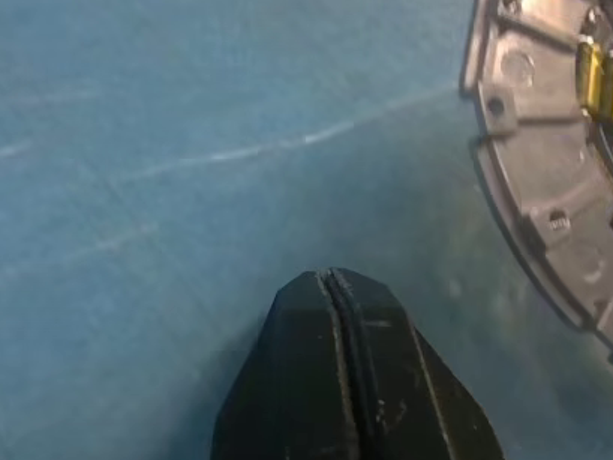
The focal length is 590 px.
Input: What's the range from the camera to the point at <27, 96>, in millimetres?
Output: approximately 136 mm
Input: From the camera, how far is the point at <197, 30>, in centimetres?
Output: approximately 17 cm
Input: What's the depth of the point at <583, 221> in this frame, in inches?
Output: approximately 4 in
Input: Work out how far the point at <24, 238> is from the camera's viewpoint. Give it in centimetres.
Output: approximately 11 cm
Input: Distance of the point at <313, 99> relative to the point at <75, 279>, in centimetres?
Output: approximately 8 cm
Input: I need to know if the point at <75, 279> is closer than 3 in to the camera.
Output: nope
